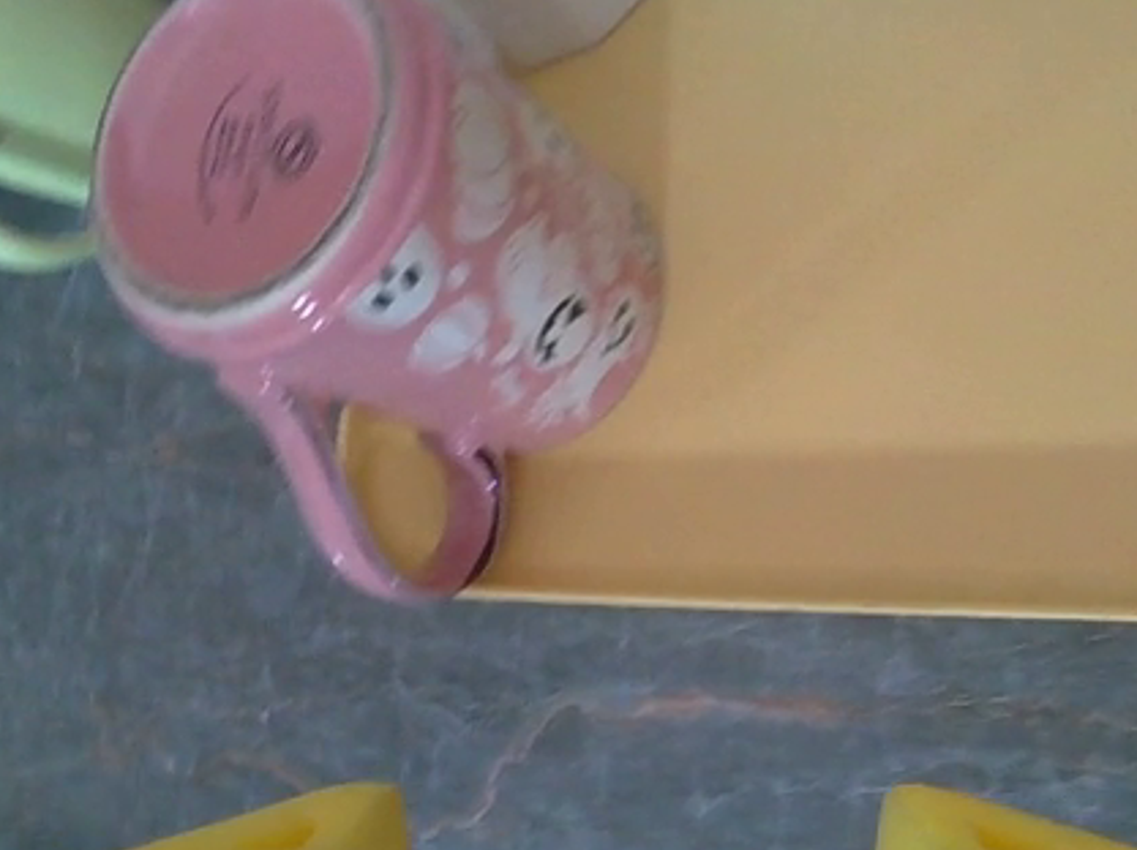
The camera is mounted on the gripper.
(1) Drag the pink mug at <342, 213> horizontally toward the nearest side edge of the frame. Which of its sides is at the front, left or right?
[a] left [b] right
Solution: a
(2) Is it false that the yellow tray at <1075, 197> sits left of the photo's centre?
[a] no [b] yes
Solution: b
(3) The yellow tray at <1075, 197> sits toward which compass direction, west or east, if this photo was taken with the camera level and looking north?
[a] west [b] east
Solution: b
